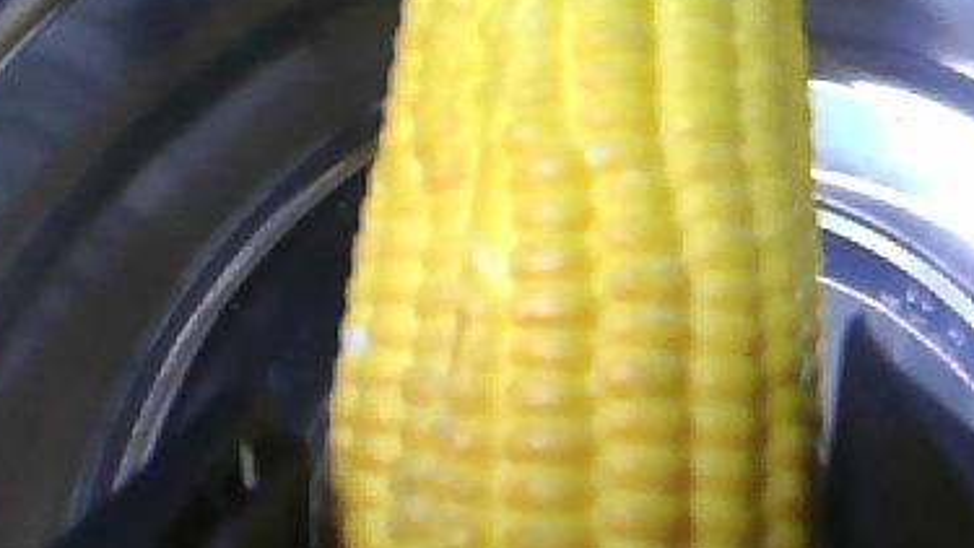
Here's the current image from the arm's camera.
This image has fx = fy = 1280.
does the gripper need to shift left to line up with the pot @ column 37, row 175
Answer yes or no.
Yes.
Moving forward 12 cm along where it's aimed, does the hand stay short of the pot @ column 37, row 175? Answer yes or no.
No.
